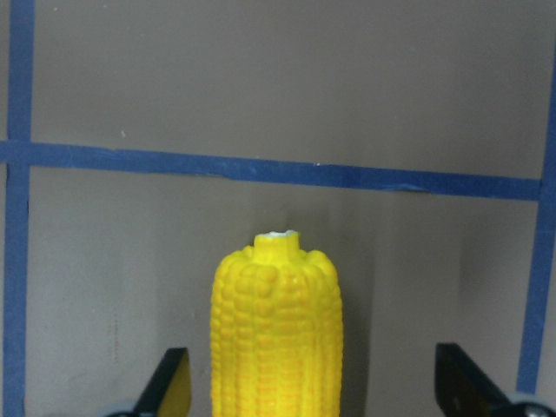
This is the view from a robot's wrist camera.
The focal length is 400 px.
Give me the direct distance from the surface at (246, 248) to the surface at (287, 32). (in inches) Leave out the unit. 3.6
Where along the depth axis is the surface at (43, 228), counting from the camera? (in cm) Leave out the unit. 17.4
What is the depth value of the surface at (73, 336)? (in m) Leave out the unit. 0.179
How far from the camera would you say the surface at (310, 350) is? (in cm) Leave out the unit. 13.9
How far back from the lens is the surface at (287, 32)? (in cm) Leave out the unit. 17.0
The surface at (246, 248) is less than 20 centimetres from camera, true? Yes
